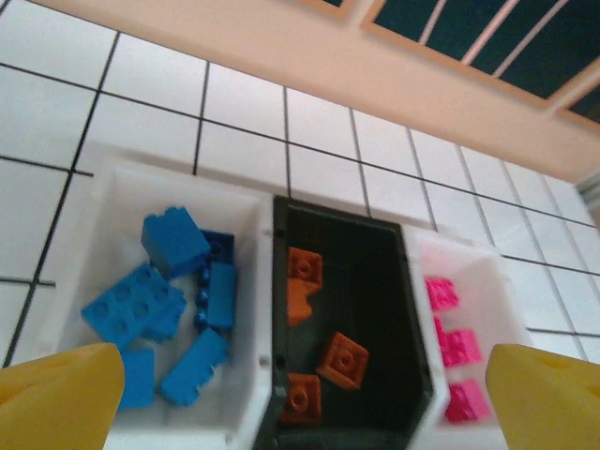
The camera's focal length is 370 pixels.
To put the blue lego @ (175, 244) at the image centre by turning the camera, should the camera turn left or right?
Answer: left
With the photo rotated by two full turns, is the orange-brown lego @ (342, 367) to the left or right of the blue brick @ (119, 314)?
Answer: right
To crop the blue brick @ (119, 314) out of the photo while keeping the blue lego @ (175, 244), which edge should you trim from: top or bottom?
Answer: bottom
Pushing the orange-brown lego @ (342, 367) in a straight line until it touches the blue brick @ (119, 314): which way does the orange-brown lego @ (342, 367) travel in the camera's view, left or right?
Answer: left
